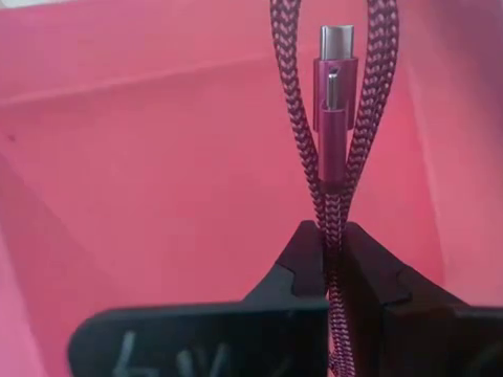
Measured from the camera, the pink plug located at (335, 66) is 8 cm away.
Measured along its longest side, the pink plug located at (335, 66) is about 4 cm.
